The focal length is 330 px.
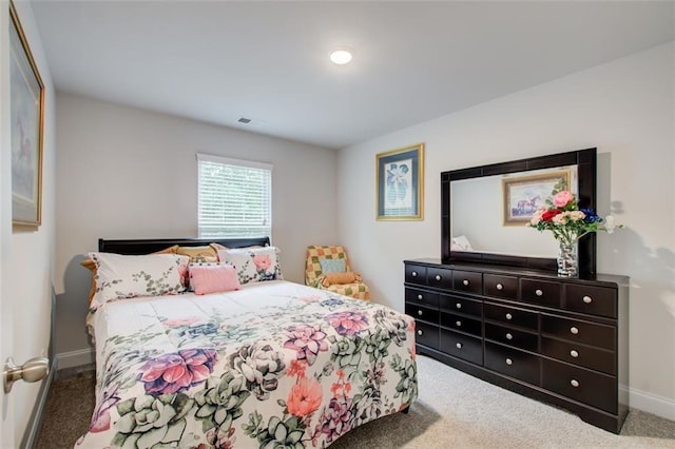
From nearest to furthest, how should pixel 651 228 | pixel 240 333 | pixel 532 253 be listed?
pixel 240 333
pixel 651 228
pixel 532 253

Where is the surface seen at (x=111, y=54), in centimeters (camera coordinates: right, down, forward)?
(-159, -120, 229)

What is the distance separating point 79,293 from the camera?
119 inches

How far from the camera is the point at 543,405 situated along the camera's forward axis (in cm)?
234

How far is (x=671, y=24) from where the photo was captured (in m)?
2.00

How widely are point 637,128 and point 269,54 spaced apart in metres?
2.66

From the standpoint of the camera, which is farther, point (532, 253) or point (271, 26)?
point (532, 253)

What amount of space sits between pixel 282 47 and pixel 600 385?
3040 mm

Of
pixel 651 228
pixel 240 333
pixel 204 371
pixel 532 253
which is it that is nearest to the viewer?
pixel 204 371

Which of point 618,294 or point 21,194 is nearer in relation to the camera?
point 21,194

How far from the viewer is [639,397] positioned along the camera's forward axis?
7.50 ft

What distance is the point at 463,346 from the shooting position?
2.84 meters

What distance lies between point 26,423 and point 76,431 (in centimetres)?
31

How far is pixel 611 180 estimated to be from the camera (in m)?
2.43

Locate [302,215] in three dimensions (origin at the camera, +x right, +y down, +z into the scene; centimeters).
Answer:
(-49, -13, 456)

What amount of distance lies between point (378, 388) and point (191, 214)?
2711 millimetres

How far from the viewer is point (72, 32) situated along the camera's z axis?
2051 millimetres

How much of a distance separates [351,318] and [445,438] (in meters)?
0.91

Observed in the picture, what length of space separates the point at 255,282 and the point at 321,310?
1256 mm

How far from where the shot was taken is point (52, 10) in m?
1.85

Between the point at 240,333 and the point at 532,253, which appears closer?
the point at 240,333

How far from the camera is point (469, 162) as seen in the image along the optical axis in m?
3.31

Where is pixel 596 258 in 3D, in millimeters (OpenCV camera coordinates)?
(1970, 261, 2479)
